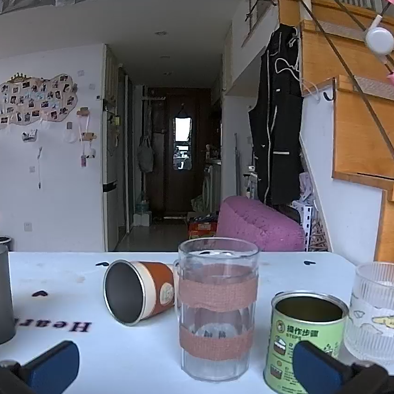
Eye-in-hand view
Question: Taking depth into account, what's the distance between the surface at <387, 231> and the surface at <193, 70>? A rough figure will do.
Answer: About 373cm, straight-line.

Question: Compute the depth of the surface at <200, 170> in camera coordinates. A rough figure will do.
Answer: The camera is 489cm from the surface at <200, 170>.

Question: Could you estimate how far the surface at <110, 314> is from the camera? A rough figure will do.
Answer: I'd estimate 44cm.

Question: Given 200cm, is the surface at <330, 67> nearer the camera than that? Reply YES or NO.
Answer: YES

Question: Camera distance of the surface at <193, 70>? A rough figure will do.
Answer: The depth is 393cm.

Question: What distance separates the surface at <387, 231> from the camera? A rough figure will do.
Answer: It's about 58cm away.

